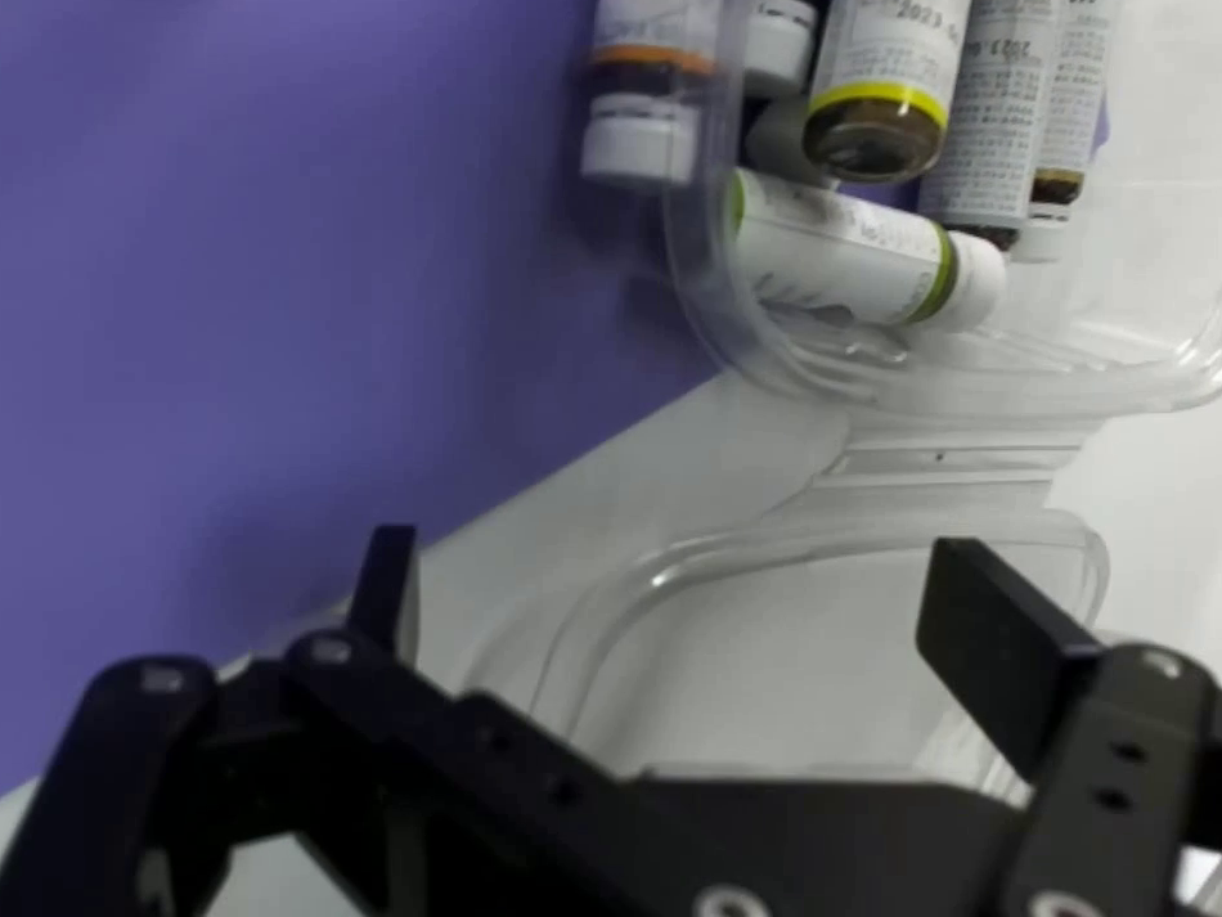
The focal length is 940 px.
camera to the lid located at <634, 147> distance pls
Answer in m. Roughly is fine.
The depth is 0.17 m.
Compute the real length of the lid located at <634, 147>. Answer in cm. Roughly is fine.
It measures roughly 2 cm.
